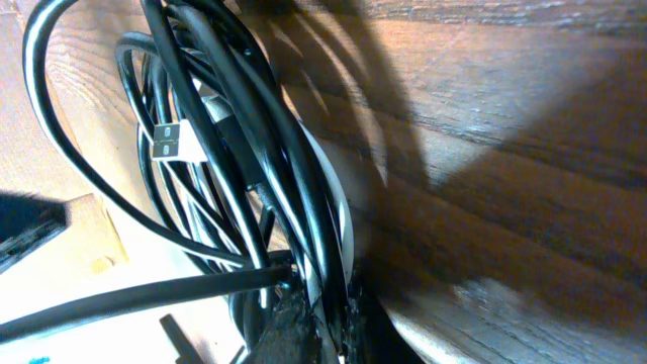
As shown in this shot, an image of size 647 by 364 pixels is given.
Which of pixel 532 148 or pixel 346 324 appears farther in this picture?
pixel 346 324

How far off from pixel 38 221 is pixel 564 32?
200 mm

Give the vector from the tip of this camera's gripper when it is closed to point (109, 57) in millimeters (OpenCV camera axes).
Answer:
(-147, -121, 132)

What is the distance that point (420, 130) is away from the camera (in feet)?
0.211

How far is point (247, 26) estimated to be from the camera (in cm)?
9.3

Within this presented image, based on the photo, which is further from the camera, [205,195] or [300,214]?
[205,195]

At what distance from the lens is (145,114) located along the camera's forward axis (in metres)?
0.127

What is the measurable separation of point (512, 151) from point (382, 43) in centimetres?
3.1

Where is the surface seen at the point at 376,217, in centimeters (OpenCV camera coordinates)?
(1.4, 0.9, 8.3)

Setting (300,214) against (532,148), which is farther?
(300,214)

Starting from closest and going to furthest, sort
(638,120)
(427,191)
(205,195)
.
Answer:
(638,120)
(427,191)
(205,195)

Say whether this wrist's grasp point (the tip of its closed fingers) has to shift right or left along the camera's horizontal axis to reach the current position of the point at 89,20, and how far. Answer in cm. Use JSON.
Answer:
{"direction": "left", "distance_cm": 16.3}

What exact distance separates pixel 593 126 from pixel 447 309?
50 millimetres

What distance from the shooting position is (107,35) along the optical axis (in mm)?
212

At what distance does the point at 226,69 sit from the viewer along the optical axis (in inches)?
2.80

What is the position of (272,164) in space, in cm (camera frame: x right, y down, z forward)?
(-1.0, -0.3, 7.0)

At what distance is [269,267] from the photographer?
0.089 meters

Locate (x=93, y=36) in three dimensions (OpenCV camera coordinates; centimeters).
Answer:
(-16.8, -10.6, 24.0)

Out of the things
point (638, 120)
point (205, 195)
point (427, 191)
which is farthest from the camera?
point (205, 195)

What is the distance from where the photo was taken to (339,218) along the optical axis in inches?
3.10

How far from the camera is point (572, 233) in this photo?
0.051 meters

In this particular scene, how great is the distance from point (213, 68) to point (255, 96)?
1.2cm

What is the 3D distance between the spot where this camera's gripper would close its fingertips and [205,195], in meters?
0.063

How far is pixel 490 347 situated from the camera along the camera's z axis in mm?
71

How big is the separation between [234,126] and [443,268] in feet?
0.193

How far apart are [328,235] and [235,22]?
0.058 m

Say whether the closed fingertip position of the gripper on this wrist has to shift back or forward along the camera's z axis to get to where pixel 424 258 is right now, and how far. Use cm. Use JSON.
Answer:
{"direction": "back", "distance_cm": 1.9}
